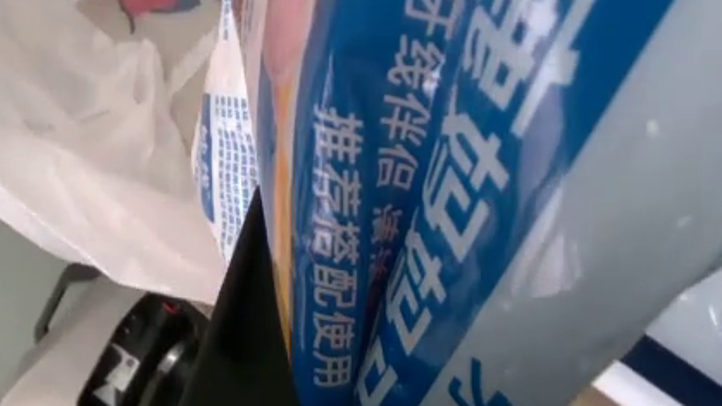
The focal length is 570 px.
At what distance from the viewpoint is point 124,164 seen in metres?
0.20

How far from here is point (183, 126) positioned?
238mm

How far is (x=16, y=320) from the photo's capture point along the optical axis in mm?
1059

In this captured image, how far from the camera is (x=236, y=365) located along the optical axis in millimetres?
74

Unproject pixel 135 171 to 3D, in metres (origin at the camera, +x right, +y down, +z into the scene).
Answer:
(-0.083, -0.012, 0.199)

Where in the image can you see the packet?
(460, 136)

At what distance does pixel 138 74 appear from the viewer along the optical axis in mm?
233

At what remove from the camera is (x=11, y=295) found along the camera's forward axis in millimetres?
1064

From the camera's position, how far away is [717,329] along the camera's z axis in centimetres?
17.0

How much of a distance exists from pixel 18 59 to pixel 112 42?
5.3 centimetres

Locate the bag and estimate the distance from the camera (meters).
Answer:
(64, 67), 0.203 meters

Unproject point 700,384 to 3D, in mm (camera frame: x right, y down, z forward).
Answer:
(95, 52, 172)

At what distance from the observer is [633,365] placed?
0.17m
